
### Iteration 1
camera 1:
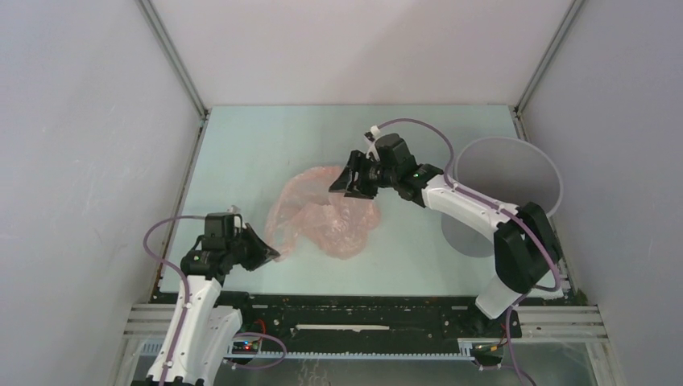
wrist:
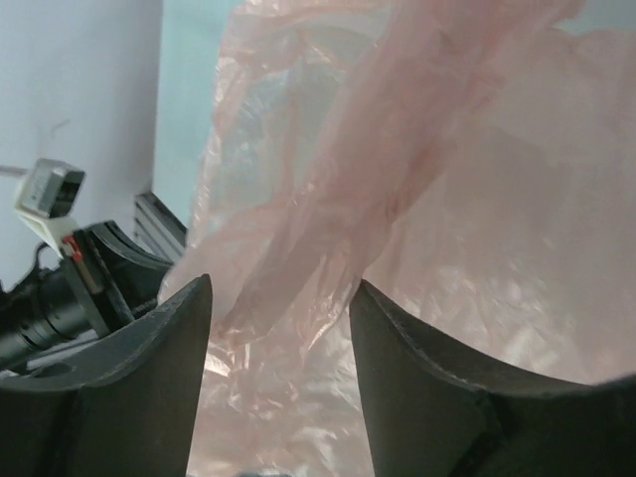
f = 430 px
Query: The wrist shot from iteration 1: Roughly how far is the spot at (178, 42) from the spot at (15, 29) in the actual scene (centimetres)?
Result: 19.3 centimeters
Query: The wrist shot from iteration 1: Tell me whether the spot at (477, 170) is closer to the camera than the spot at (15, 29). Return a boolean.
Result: true

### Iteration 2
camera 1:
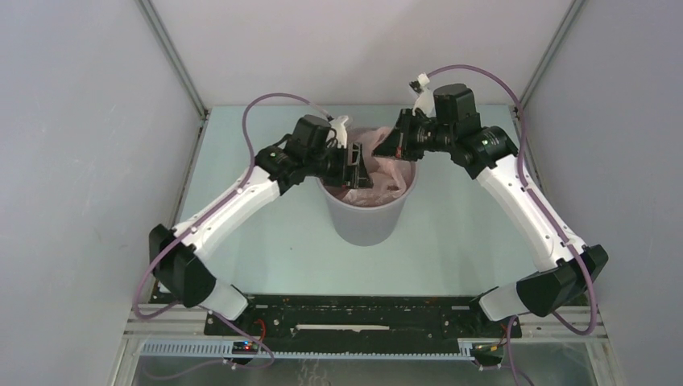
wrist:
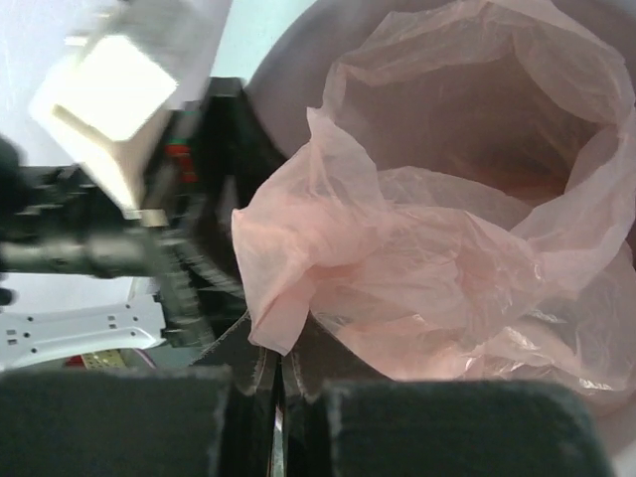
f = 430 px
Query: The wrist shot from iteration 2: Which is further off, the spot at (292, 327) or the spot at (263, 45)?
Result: the spot at (263, 45)

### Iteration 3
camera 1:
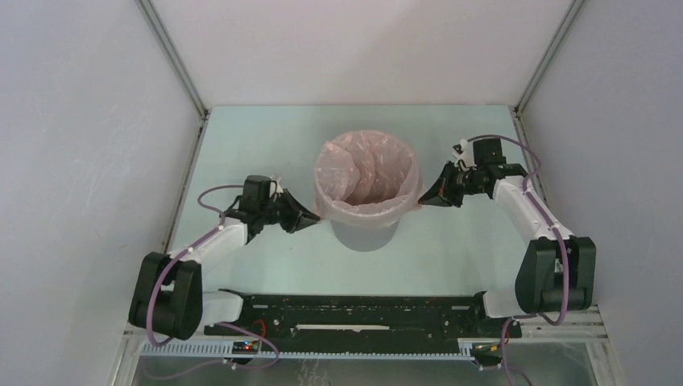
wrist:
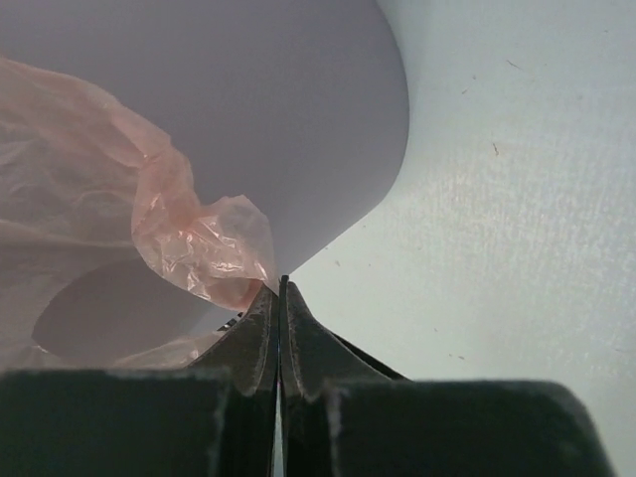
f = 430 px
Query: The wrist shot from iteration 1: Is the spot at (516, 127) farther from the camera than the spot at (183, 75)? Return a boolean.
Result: false
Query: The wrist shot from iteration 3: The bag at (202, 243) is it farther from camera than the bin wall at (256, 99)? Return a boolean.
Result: false
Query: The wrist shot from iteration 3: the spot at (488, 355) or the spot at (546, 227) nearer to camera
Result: the spot at (546, 227)
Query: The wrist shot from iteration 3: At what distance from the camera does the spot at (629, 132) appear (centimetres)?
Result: 18.3 centimeters
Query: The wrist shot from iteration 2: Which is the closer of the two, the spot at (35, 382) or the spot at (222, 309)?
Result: the spot at (35, 382)
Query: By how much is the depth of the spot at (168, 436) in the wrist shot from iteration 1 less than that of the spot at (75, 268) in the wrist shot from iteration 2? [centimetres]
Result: 10.6 centimeters
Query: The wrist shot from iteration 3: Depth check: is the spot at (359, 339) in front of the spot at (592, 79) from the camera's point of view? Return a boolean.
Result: false
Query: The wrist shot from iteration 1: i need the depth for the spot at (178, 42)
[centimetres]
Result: 51.3 centimeters
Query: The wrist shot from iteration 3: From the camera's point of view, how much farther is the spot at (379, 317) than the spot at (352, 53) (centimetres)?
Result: 14.1 centimeters
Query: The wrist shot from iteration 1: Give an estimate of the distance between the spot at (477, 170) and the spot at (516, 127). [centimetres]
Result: 3.2 centimeters
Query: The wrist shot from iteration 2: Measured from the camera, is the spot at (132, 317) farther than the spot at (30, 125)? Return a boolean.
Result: false
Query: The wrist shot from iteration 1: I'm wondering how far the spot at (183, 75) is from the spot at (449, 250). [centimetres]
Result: 39.8 centimeters
